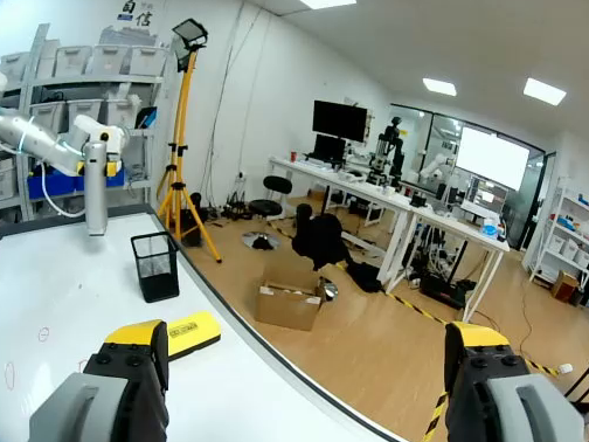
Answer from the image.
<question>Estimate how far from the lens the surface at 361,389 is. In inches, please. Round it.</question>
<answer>40</answer>
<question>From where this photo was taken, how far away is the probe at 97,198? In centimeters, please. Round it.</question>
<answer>37</answer>
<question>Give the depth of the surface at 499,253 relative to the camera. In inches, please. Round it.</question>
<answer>47</answer>
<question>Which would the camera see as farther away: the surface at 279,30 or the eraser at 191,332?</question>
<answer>surface at 279,30</answer>
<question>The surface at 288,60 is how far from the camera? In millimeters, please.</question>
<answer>2825</answer>
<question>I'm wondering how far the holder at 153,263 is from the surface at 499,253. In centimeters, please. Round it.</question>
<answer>179</answer>
